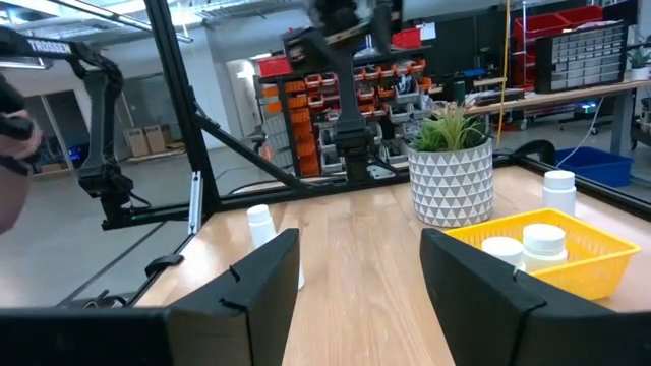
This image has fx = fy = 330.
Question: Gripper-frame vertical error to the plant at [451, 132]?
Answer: 4.6 cm down

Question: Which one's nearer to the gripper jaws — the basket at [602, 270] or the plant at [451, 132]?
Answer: The basket

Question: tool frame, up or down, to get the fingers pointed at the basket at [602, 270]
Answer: Down

